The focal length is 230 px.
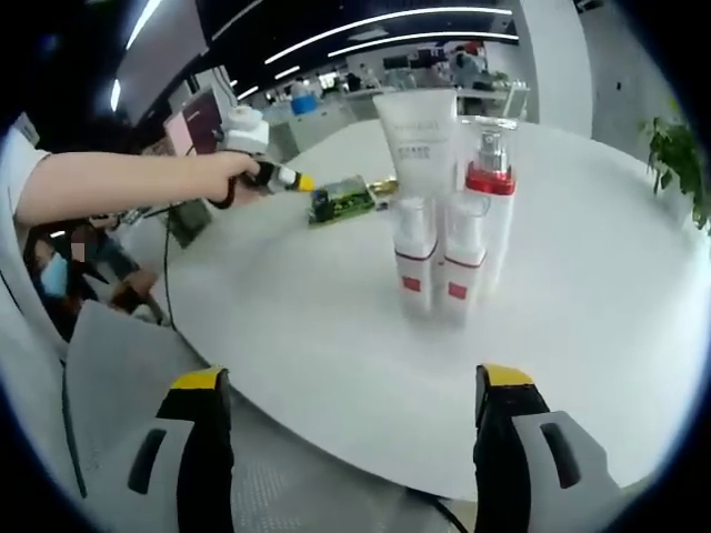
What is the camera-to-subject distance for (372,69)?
3678 mm

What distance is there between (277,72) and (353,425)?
5845mm

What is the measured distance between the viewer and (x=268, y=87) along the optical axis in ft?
12.644

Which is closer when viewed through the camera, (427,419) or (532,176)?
(427,419)

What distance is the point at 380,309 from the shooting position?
24.0 cm

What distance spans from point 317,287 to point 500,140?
24.5cm

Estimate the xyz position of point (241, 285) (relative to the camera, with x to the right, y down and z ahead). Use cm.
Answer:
(-16.7, 2.9, 33.0)

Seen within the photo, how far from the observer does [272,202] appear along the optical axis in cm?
52.6

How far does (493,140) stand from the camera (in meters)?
0.116

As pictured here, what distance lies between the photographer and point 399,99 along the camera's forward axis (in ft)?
0.439

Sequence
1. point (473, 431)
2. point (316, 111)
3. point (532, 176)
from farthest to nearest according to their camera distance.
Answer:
1. point (316, 111)
2. point (532, 176)
3. point (473, 431)

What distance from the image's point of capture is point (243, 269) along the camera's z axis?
0.360 m

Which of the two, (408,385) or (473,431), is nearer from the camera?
(473,431)

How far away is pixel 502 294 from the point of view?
207mm

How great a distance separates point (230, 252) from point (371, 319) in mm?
322

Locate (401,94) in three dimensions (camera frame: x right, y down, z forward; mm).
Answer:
(35, -122, 131)

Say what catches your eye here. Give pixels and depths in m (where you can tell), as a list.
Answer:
- green sachet [342,200]: 0.388 m
- tall white tube [417,139]: 0.149 m
- red collar [490,183]: 0.132 m
- white table [600,333]

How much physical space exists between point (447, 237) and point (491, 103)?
3.583m
